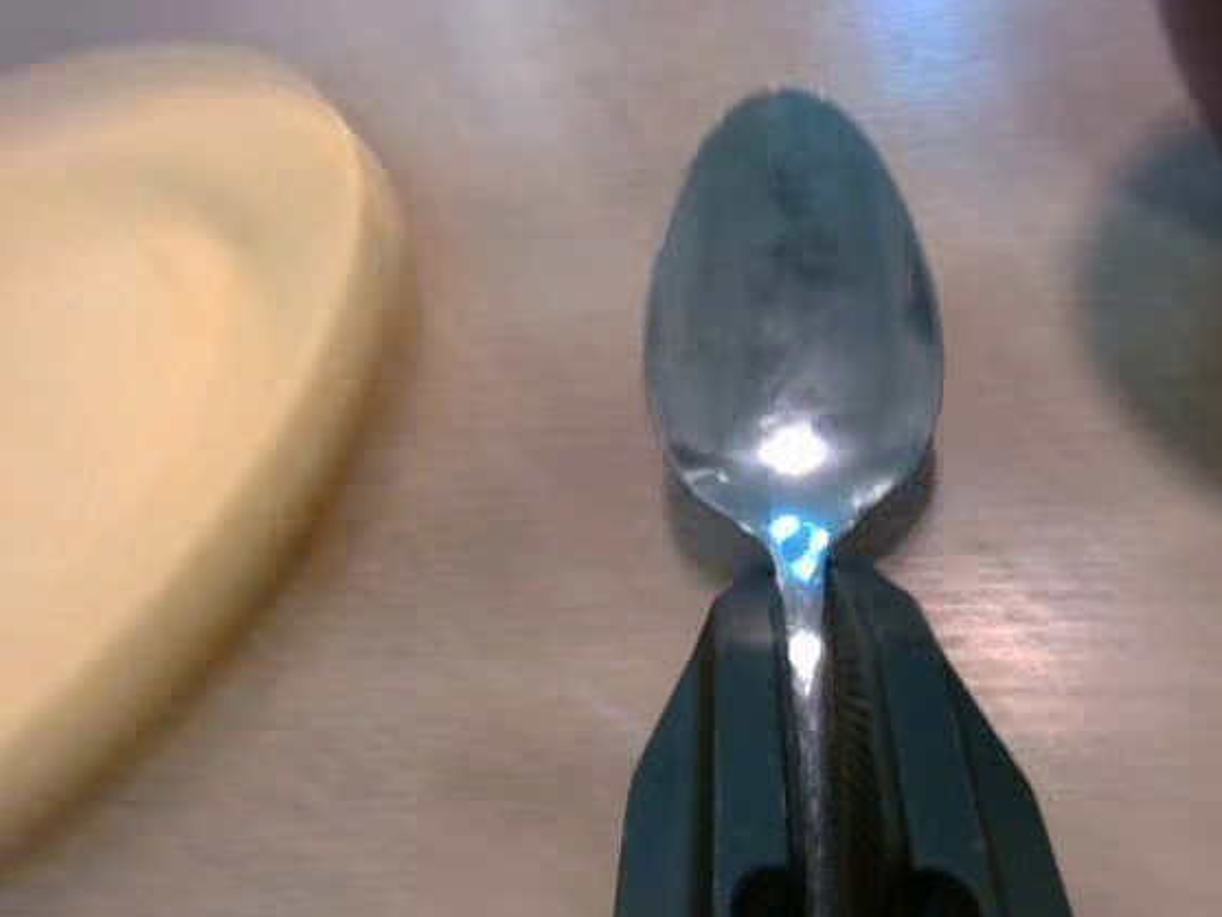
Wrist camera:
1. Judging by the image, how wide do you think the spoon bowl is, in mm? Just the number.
38
